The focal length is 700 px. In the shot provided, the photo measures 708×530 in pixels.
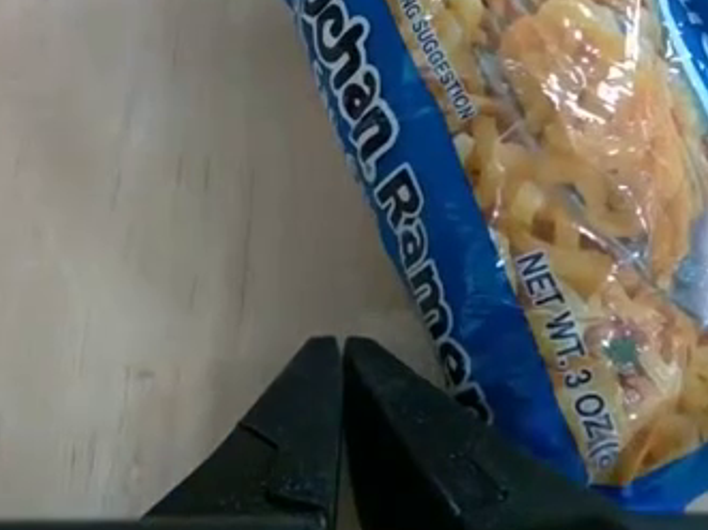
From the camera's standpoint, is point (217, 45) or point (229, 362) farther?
point (217, 45)

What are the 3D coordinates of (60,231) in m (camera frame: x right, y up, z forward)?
(-0.052, 0.006, 0.120)

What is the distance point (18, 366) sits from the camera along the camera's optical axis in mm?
109

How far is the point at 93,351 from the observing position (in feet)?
0.364

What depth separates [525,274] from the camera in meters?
0.087

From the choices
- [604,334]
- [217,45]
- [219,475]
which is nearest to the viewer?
[219,475]

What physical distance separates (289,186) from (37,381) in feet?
0.183

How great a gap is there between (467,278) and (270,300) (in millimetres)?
42

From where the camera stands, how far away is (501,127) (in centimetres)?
8.9

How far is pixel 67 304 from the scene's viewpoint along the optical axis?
114mm

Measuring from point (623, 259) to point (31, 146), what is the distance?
0.338 feet

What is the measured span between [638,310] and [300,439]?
0.044 metres

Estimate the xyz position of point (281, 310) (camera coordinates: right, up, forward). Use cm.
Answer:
(-1.3, -0.8, 11.9)

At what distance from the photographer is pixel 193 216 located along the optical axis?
125mm

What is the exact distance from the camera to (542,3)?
91mm

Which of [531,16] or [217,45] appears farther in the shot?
[217,45]

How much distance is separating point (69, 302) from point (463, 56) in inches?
2.90

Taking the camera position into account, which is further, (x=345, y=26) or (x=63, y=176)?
(x=63, y=176)

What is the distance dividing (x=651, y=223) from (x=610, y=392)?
0.022 meters

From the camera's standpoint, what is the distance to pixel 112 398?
0.354ft

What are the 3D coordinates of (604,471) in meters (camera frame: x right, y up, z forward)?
(0.028, -0.024, 0.083)

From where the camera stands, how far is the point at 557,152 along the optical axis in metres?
0.089

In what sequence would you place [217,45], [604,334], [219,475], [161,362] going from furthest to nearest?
1. [217,45]
2. [161,362]
3. [604,334]
4. [219,475]
